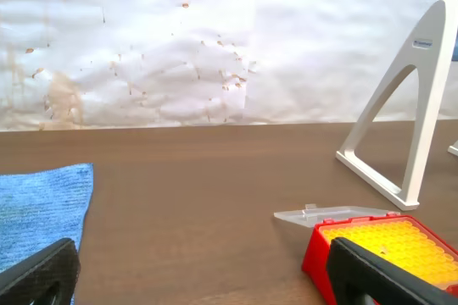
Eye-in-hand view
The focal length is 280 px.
* **gripper advance to level with the blue cloth near (x=1, y=215) (cm):** 18.6
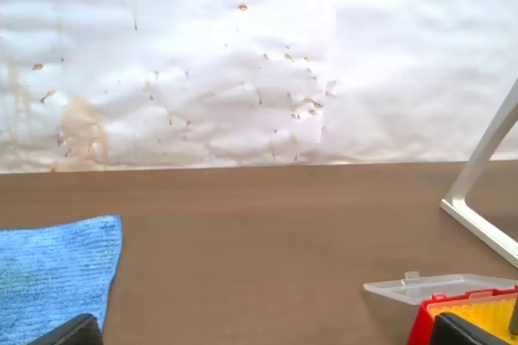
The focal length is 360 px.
* **gripper advance to level with the blue cloth near (x=0, y=284) (cm):** 18.6
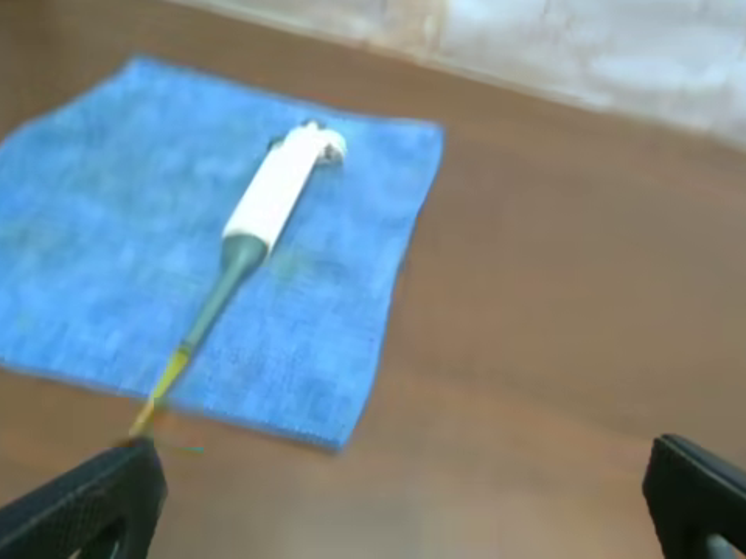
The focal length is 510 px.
* **gripper advance to level with the blue cloth near (x=62, y=239) (cm):** 19.7
